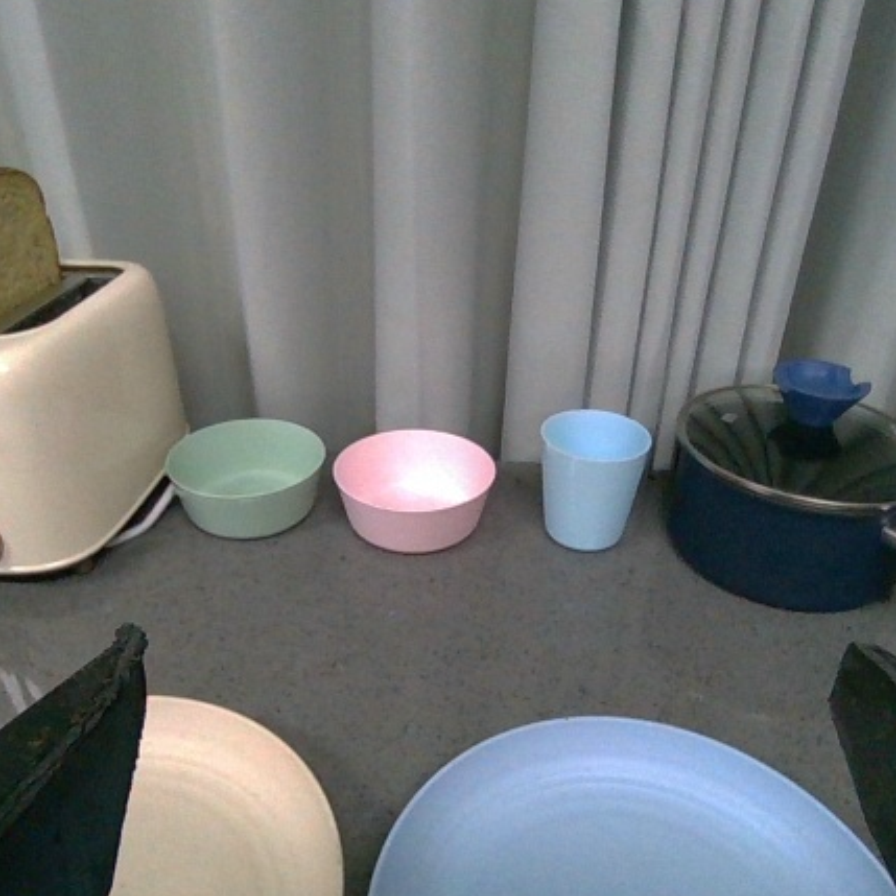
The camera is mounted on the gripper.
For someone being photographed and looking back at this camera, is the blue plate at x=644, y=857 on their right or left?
left
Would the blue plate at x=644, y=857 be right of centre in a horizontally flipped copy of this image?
no
